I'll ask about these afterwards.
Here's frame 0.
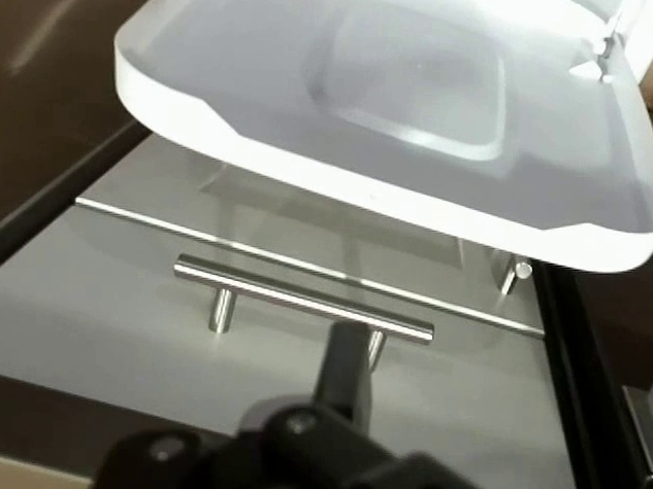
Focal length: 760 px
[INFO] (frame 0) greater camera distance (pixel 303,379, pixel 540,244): Pixel 303,379
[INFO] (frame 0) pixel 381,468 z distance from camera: 10 centimetres
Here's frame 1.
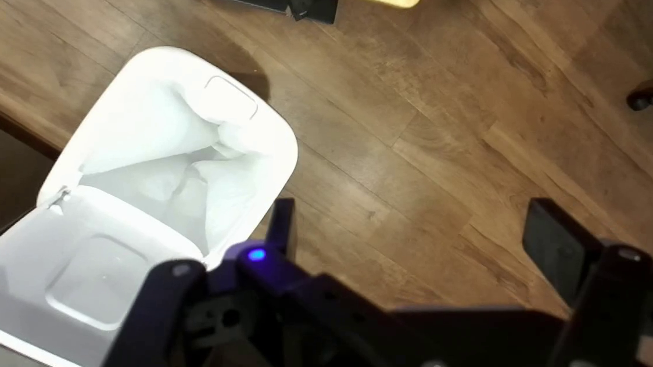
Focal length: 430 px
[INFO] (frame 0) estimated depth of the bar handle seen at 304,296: 37 centimetres
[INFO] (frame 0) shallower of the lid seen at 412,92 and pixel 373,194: Pixel 373,194
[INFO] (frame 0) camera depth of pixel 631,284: 49 centimetres
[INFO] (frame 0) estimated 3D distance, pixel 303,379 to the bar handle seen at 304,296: 4 centimetres
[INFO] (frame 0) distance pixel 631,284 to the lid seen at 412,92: 21 centimetres
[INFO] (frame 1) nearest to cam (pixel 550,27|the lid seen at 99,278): The lid seen at 99,278
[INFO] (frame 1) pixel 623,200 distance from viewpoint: 160 centimetres
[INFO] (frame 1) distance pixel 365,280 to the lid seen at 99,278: 100 centimetres
